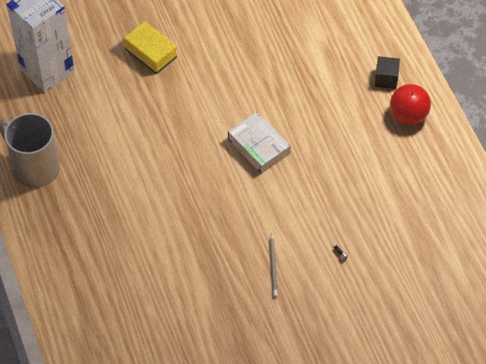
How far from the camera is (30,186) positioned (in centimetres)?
260.4

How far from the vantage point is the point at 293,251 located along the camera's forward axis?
2542mm

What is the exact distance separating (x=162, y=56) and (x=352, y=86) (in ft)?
1.172

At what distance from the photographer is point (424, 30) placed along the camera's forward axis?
3.651 m

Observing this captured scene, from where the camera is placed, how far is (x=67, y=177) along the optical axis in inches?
103.07

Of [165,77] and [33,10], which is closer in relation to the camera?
[33,10]

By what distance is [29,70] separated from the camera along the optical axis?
2.699 metres

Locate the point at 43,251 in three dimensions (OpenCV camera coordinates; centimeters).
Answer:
(-34.5, 12.0, 253.9)

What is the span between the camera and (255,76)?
8.971 feet

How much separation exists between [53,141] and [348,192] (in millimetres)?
527

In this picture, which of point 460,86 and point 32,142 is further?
point 460,86

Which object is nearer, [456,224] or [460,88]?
[456,224]

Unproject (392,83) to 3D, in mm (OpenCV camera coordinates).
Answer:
(275, -183, 2707)

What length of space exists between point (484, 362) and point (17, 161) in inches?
34.02

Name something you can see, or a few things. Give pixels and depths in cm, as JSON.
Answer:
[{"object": "pen", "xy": [273, 267], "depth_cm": 251.8}, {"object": "mug", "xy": [29, 140], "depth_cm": 261.9}]

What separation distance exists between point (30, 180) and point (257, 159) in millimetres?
402

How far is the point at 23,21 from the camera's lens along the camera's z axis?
8.389 ft

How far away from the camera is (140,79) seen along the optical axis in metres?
2.730
